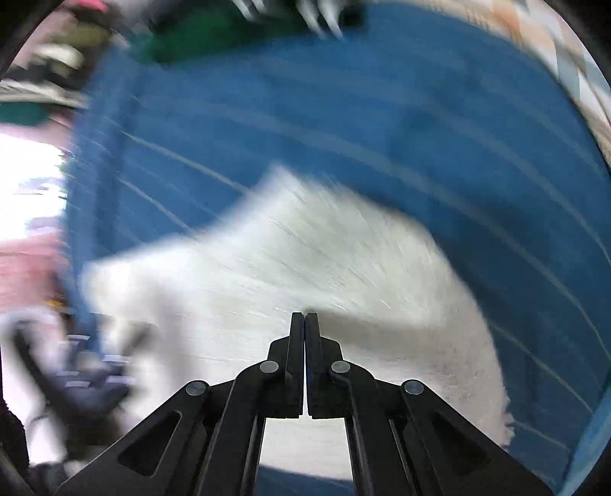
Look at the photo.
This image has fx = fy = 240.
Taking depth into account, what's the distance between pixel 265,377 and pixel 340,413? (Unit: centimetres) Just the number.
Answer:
2.8
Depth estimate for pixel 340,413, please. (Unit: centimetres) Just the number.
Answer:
6.5
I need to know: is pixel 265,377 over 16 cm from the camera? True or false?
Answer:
False.
